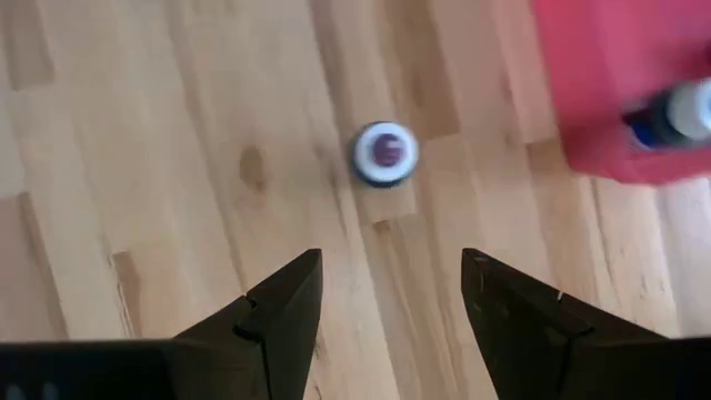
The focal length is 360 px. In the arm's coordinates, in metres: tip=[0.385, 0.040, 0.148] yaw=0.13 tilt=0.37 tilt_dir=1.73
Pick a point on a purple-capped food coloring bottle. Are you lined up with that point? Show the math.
Purple-capped food coloring bottle: at (384, 155)
Spot straight below the gripper: (378, 229)
Gap right in the picture ≈ -0.001 m
Gap up in the picture ≈ 0.040 m
Picture right, in the arm's axes = (cos(yaw), sin(yaw)) = (cos(0.13), sin(0.13)) = (0.992, 0.130)
Picture up, in the arm's axes = (-sin(yaw), cos(yaw)) = (-0.130, 0.992)
Move = gap right · picture right + gap up · picture up = -0.001 · (0.992, 0.130) + 0.040 · (-0.130, 0.992) = (-0.006, 0.040) m
Target = tip + move = (0.385, 0.040) + (-0.006, 0.040) = (0.379, 0.080) m
Distance to move = √((-0.006)² + 0.040²) = 0.040 m
Lined up (within 0.02 m)? 0.040 ≥ 0.02, so no
